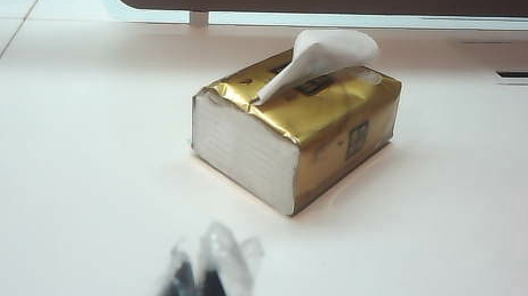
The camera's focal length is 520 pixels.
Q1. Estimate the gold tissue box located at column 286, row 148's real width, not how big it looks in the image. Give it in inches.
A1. Looks like 5.3 in.

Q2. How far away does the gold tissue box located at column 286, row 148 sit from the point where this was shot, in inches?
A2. About 12.9 in from the camera.

